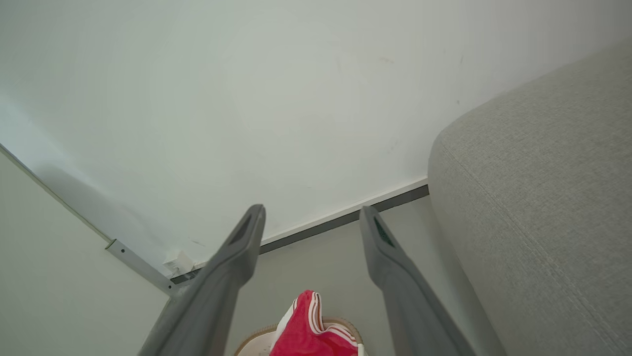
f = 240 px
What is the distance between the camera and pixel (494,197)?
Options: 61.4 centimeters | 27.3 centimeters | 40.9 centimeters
27.3 centimeters
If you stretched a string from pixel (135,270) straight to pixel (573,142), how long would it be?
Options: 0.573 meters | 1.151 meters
1.151 meters
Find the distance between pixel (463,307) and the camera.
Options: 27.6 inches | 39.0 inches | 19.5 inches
19.5 inches
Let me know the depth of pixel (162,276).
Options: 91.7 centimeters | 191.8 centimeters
91.7 centimeters
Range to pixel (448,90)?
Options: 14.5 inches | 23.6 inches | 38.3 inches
23.6 inches
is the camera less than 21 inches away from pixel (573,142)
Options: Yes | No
Yes
